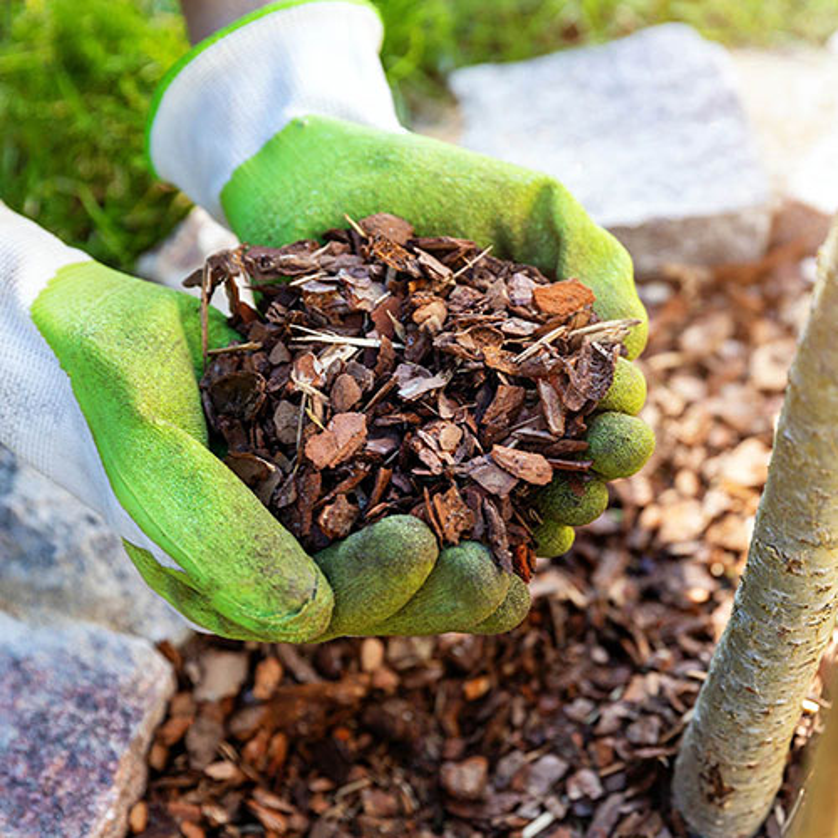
[request] How long is the gray stone block @ (x=634, y=141), as best you can tell? Tell me briefly.
[reply] Around 180mm long.
[request] Checking: how far is the gray stone block @ (x=634, y=141) from my camera right now? Tell me briefly.
[reply] Close to 780mm.
